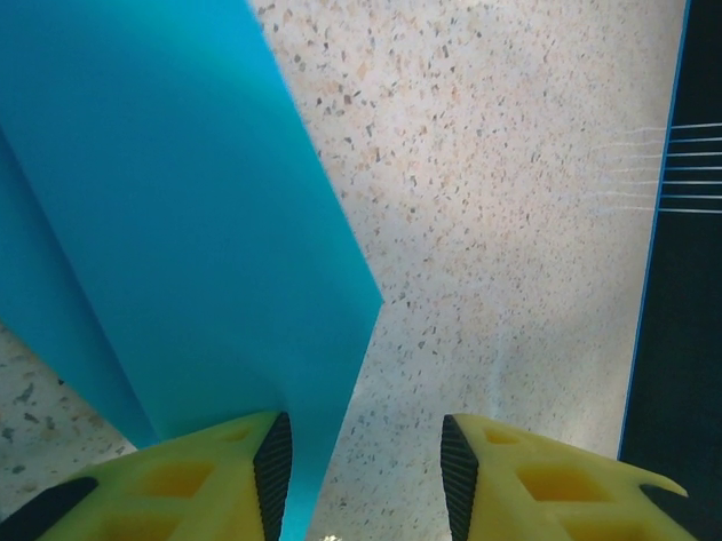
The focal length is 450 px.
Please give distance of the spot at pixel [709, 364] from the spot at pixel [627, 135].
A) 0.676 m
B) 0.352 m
B
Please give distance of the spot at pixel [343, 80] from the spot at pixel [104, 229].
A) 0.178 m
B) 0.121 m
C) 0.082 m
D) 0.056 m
C
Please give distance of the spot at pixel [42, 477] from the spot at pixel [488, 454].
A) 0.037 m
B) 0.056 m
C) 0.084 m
C
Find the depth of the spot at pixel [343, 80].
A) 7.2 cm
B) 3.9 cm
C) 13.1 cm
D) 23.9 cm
C
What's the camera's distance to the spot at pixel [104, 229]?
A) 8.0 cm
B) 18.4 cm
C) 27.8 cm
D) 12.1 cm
A
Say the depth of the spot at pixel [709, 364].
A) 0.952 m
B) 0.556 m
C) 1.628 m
B
